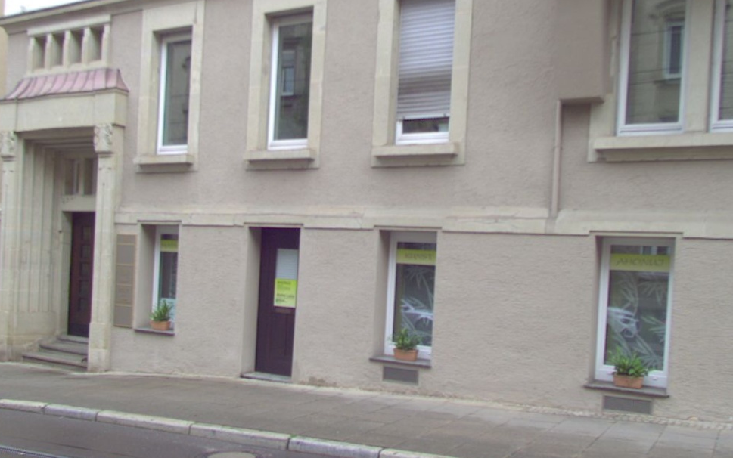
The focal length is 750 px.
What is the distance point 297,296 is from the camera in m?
11.3

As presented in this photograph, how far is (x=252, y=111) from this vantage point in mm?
11500

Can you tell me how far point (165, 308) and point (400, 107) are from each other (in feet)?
16.3

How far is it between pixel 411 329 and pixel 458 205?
1.88 metres

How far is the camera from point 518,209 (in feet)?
30.7

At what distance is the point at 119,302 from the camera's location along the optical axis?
12504 millimetres

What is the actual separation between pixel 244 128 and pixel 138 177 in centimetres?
235

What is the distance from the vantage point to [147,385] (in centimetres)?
1193

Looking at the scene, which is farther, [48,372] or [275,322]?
[48,372]

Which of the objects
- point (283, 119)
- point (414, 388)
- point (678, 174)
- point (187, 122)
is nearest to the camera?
point (678, 174)

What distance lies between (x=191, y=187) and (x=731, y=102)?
25.0ft

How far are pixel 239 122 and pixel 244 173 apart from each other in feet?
2.52

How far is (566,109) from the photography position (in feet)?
30.1

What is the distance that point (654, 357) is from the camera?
902 cm

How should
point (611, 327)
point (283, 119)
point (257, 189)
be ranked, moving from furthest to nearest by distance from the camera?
point (283, 119), point (257, 189), point (611, 327)

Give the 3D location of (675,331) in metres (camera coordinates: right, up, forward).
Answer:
(3.51, -1.14, 8.73)

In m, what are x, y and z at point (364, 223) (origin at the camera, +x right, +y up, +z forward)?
(-0.03, 0.07, 10.30)

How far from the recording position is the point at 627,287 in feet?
30.2

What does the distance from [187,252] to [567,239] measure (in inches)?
234

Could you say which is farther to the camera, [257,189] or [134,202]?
[134,202]

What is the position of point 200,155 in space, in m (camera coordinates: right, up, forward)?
(-2.63, 1.13, 11.95)

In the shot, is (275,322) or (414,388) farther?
(275,322)

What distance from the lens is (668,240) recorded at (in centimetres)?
883
